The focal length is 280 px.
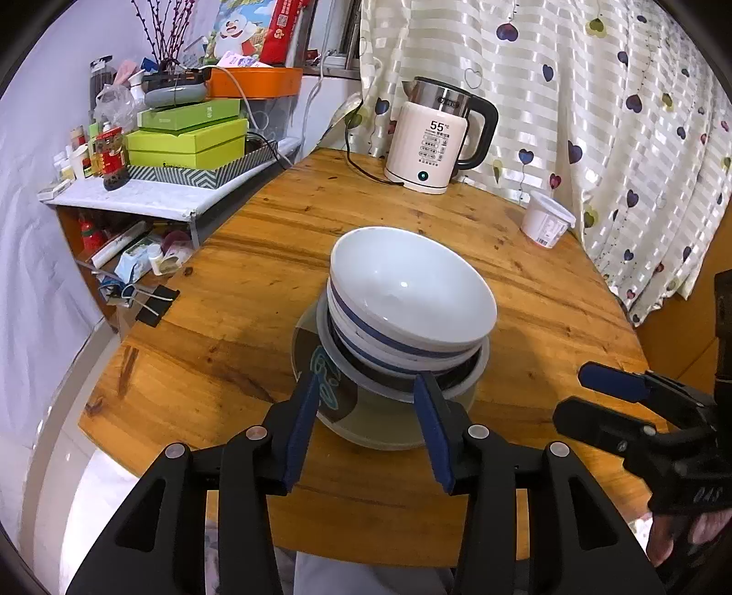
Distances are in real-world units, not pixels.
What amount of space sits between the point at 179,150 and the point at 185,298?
0.333 m

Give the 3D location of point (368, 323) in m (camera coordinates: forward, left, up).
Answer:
(0.139, -0.002, -0.008)

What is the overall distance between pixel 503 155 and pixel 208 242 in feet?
2.423

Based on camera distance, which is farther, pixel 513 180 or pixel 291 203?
pixel 513 180

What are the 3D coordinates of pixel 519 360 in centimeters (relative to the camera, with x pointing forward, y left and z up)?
(27.4, -17.2, -5.9)

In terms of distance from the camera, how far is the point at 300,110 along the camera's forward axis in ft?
2.113

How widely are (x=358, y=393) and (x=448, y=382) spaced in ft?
0.204

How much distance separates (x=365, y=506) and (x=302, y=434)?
0.399 feet

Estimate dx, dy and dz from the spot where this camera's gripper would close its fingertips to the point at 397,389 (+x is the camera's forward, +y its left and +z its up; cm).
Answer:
(2.8, -2.0, -1.3)

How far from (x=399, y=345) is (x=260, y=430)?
3.17 inches

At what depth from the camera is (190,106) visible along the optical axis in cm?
33.9

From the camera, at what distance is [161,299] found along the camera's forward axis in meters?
0.237

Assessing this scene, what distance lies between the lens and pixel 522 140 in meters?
0.577

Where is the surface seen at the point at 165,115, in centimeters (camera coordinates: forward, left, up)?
(32.2, 36.1, 34.8)

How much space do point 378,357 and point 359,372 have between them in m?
0.018

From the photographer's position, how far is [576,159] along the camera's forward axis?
1.650 feet

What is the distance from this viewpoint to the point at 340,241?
0.571 ft

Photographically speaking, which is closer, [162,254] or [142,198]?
[142,198]

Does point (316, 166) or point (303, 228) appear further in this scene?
point (316, 166)

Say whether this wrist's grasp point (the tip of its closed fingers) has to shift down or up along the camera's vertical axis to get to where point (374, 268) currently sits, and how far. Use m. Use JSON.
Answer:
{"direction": "up", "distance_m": 0.061}

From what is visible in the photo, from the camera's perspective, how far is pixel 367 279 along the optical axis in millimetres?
178

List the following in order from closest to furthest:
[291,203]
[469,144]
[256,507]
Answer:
[256,507] → [291,203] → [469,144]

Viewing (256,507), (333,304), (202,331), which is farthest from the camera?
(202,331)

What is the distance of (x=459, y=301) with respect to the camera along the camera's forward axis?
0.185 metres

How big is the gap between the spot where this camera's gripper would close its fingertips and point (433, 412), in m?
0.046

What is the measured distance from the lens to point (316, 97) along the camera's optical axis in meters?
0.617

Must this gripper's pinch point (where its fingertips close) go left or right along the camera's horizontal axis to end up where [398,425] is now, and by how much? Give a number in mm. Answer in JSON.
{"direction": "right", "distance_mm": 23}
